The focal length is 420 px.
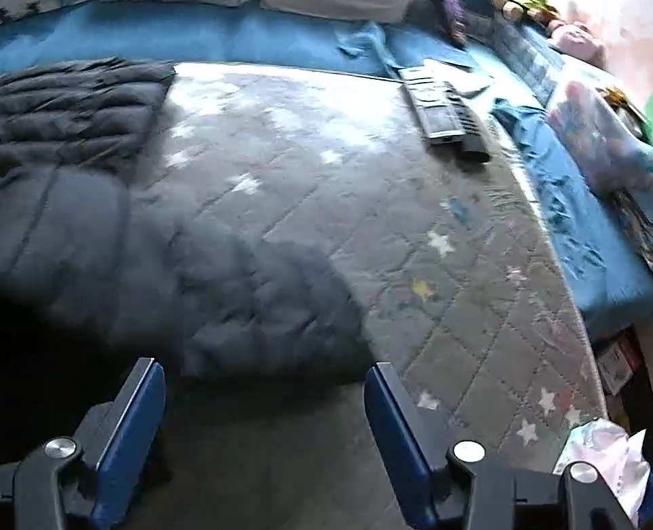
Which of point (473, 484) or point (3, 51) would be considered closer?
point (473, 484)

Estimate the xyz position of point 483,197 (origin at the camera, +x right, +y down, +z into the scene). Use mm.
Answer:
(181, -75, 454)

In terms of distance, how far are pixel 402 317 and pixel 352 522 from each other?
163mm

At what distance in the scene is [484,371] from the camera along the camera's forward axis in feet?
1.060

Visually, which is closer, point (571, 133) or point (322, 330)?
point (322, 330)

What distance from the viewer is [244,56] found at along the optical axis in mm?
1165

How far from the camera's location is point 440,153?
18.89 inches

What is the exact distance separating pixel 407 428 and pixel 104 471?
0.212 ft

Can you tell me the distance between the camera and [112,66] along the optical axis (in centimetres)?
40.7

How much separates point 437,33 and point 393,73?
595mm

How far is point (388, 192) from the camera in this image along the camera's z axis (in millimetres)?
410

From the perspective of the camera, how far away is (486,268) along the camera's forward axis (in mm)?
389

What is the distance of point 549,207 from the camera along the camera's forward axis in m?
1.050

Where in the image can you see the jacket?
(3, 167)

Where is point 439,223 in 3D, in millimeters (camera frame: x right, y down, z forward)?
(113, -40, 407)

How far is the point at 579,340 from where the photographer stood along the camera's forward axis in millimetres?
373

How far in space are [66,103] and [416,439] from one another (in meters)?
0.442

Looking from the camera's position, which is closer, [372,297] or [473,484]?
[473,484]
